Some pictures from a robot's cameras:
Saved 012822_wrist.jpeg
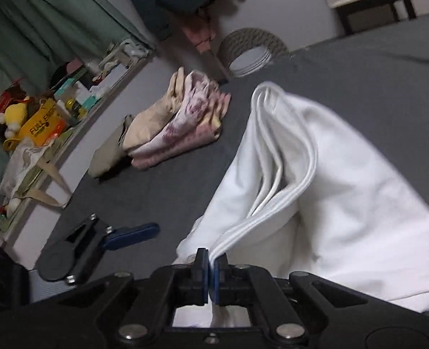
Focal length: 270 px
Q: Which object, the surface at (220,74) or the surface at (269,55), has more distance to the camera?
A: Farther: the surface at (220,74)
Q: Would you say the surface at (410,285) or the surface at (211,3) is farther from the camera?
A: The farther one is the surface at (211,3).
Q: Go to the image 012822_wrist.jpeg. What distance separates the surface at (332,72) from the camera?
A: It's 1.5 ft away.
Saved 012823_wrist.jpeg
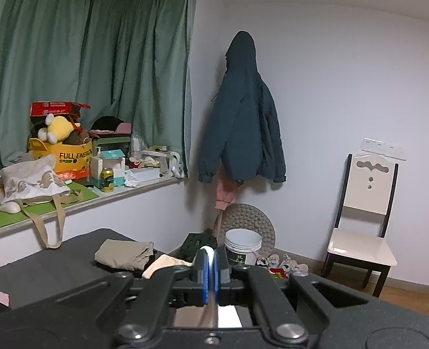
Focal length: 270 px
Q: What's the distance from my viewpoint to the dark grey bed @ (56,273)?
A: Approximately 2.5 ft.
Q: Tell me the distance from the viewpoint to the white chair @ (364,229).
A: It's roughly 5.2 ft from the lens.
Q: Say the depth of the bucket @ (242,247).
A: I'd estimate 5.4 ft.
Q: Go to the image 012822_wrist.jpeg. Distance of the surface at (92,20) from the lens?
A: Roughly 3.9 ft.
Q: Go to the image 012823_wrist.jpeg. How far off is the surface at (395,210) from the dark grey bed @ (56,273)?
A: Straight line: 6.3 ft.
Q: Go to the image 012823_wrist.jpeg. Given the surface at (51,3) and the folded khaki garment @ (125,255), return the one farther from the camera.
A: The surface at (51,3), I'd say.
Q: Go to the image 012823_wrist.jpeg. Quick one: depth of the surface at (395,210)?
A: Around 4.9 ft.
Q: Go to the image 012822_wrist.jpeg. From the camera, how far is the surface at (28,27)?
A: The surface at (28,27) sits about 4.0 ft away.
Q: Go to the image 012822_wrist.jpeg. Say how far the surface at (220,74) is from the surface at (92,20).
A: Around 3.0 ft.
